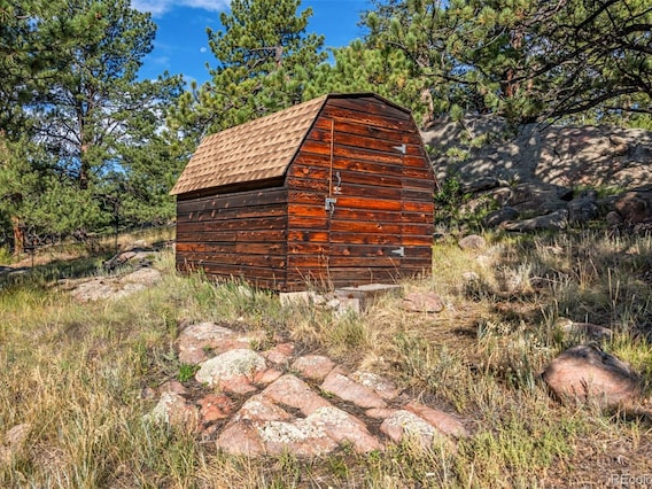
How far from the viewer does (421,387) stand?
450 centimetres

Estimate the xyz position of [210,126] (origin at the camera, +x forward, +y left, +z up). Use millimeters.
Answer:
(14289, 3612, 3680)

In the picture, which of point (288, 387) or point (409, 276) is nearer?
point (288, 387)

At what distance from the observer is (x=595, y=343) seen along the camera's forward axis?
15.4 feet

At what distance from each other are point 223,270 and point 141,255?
26.7 feet

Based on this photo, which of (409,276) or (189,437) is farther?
(409,276)

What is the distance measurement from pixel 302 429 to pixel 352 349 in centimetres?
181

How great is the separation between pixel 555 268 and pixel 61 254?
20.3 m

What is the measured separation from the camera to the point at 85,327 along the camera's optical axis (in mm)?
6909

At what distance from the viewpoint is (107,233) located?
23.4 m

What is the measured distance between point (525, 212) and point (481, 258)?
16.1 feet

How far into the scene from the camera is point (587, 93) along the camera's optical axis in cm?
849

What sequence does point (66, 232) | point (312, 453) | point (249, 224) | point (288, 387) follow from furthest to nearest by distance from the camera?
point (66, 232)
point (249, 224)
point (288, 387)
point (312, 453)

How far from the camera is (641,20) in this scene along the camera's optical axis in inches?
326

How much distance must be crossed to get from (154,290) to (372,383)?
6.13m

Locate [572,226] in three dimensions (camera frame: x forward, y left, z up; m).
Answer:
(11.48, -6.09, 0.44)

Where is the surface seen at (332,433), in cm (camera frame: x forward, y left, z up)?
(373, -5, -154)

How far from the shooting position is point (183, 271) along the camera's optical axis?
1131cm

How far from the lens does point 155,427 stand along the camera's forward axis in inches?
147

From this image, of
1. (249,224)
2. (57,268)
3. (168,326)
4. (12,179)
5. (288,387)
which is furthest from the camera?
(57,268)

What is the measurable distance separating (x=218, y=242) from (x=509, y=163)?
11.5 meters

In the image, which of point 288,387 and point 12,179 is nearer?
point 288,387

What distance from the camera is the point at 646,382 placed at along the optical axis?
12.5ft
